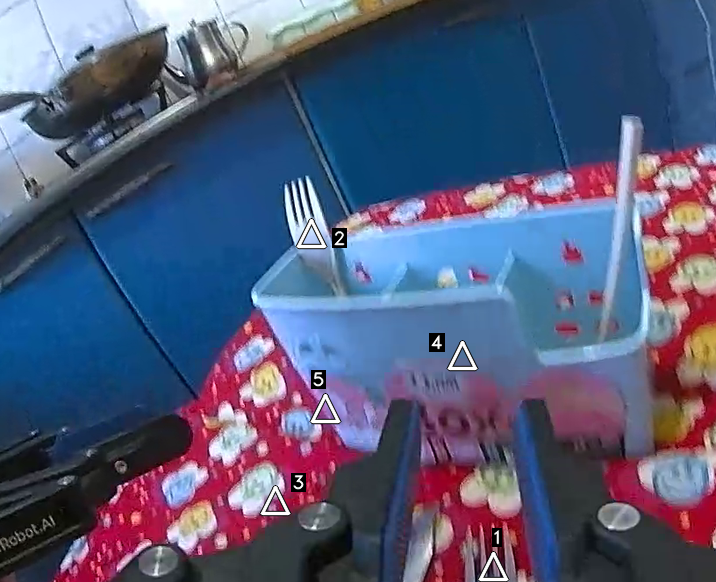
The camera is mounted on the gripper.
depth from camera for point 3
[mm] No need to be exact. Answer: around 310 millimetres
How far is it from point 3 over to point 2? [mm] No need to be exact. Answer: around 162 millimetres
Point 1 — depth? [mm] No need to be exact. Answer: around 212 millimetres
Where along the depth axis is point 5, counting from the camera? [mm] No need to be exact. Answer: around 304 millimetres
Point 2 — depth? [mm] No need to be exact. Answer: around 309 millimetres
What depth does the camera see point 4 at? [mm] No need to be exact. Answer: around 225 millimetres
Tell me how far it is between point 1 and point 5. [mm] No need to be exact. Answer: around 131 millimetres
